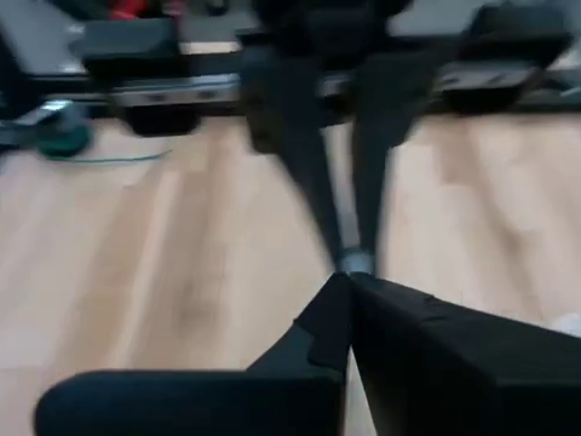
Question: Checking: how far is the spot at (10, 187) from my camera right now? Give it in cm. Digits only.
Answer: 43.5

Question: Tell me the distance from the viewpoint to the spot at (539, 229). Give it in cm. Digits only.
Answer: 38.3

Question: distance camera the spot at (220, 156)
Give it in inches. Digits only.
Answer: 18.0

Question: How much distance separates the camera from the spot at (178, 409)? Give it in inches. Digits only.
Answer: 1.4

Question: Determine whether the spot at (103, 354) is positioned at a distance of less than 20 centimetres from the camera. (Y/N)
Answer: N

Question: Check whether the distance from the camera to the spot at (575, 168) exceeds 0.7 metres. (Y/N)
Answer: N

